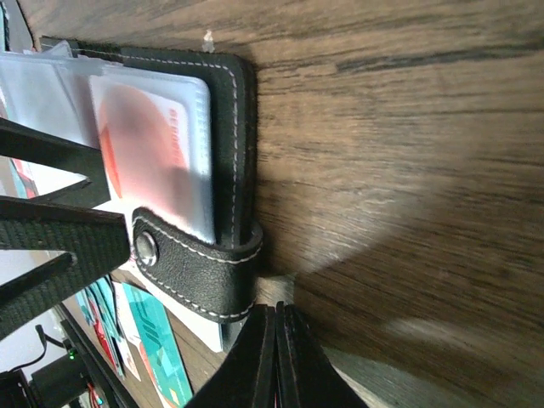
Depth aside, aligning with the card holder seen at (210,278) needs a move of 16 mm to the left and 20 mm up.
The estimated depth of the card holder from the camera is 82 mm.
